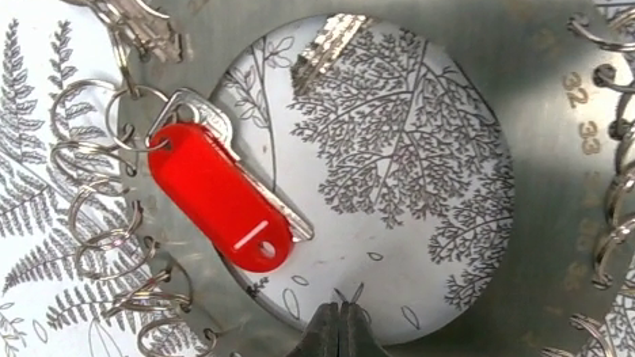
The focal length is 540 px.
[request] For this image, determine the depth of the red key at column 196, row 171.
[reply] 0.145m.
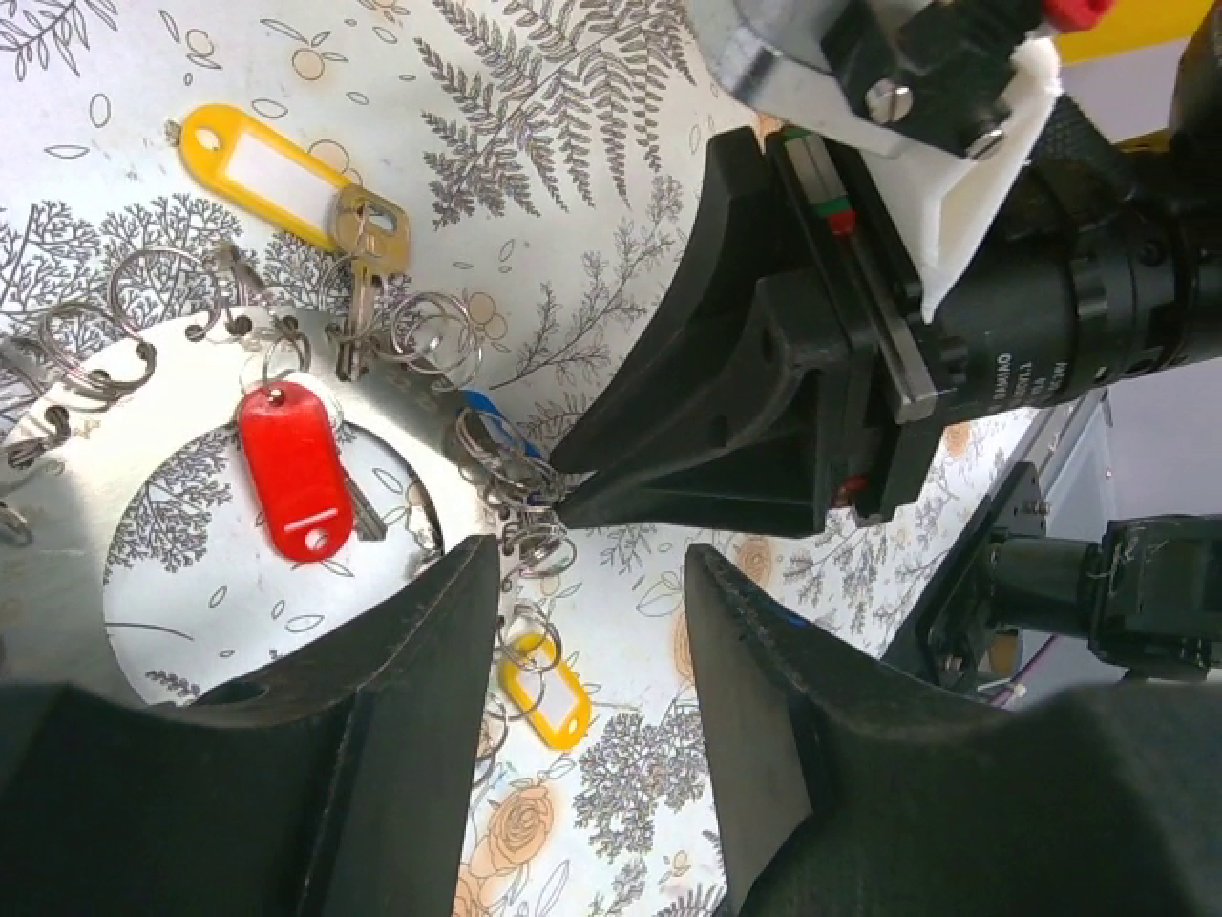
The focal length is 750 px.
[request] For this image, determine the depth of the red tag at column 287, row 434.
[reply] 0.189m.
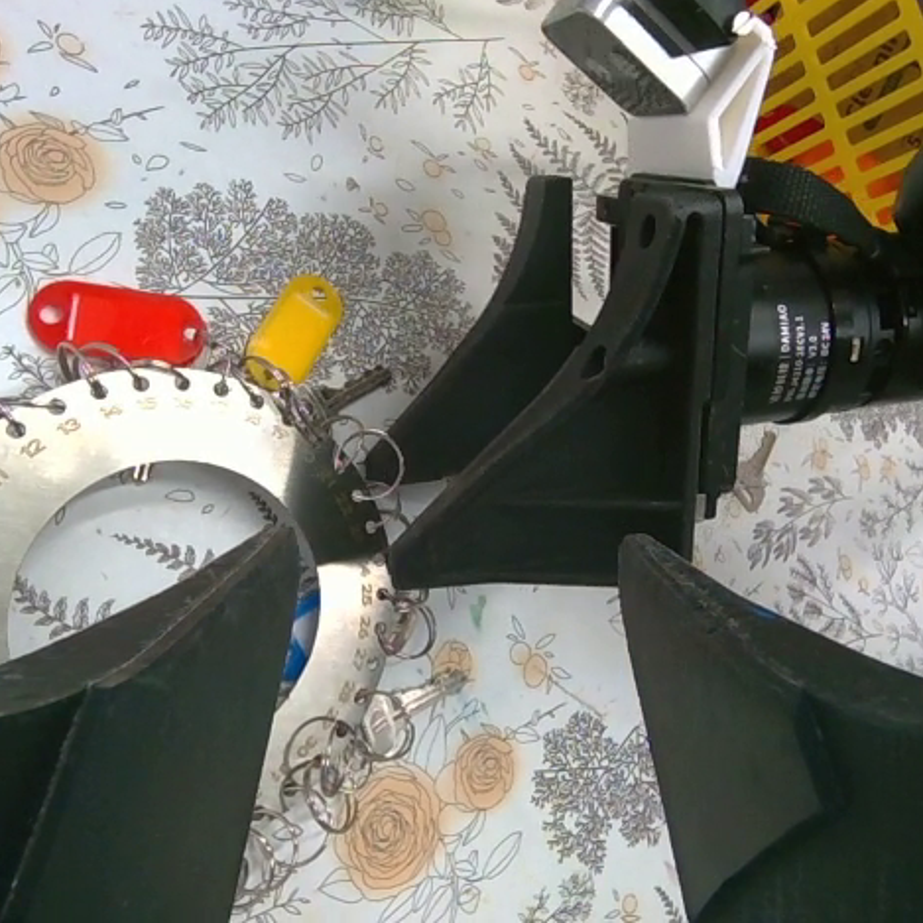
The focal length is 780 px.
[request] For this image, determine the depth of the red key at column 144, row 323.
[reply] 0.234m.
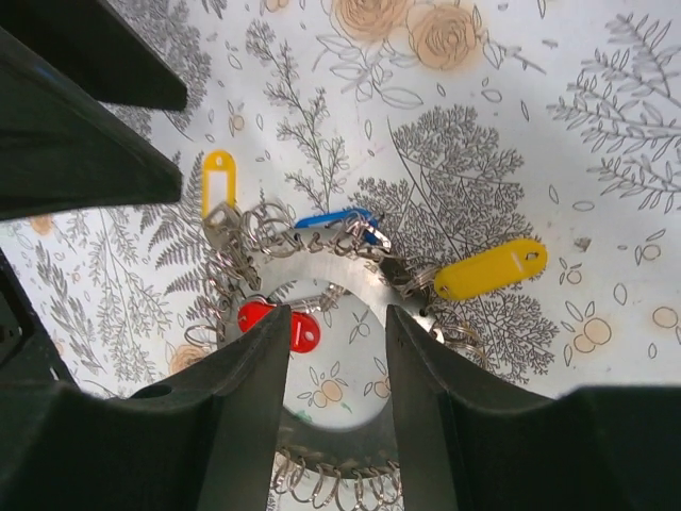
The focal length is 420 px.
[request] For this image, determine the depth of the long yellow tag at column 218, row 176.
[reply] 0.240m.
